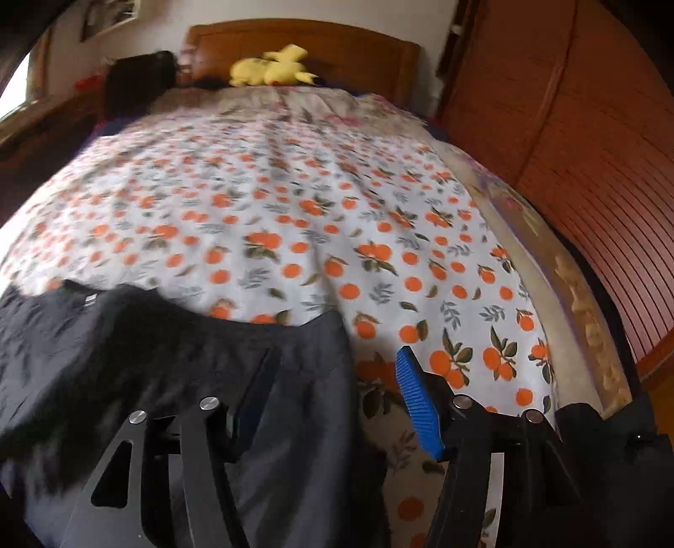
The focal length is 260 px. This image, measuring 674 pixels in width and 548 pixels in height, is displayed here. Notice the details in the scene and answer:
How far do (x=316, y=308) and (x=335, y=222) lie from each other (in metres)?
0.156

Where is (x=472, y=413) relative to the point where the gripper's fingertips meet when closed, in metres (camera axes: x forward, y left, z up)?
(-0.062, -0.042, -0.004)

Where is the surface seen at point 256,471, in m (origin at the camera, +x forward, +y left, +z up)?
(0.129, 0.051, -0.118)

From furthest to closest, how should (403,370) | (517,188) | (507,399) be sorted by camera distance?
(517,188) > (507,399) > (403,370)

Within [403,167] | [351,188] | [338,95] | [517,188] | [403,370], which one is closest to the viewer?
[403,370]

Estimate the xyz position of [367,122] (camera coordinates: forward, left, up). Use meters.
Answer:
(0.897, -0.125, 0.672)

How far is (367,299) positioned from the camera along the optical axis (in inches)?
10.62

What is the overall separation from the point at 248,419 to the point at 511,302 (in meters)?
0.324

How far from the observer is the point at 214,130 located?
1.963 feet

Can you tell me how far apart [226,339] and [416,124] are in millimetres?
1230

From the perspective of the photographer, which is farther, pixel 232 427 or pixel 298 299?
pixel 298 299

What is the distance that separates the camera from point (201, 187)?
37.0 cm

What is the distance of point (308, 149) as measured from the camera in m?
0.541

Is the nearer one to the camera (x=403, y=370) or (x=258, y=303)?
(x=403, y=370)

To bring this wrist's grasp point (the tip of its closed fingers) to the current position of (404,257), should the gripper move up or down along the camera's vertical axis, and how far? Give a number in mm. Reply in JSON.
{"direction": "up", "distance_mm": 74}

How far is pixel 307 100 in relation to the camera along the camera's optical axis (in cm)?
95.1

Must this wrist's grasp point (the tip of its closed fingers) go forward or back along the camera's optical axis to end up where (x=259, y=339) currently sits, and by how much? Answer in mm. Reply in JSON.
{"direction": "forward", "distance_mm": 70}

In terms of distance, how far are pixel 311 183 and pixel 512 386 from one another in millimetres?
423

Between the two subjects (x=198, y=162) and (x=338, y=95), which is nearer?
(x=198, y=162)

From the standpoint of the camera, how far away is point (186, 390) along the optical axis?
0.155 metres

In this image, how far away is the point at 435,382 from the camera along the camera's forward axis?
88mm

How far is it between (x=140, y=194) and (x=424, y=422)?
505mm

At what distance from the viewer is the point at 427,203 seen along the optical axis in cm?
43.1

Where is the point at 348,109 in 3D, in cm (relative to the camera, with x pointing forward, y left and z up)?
(98.3, -5.3, 80.9)

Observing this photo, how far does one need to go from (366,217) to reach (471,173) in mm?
339

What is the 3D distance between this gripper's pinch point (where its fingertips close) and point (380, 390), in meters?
0.094

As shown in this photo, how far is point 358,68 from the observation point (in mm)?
1131
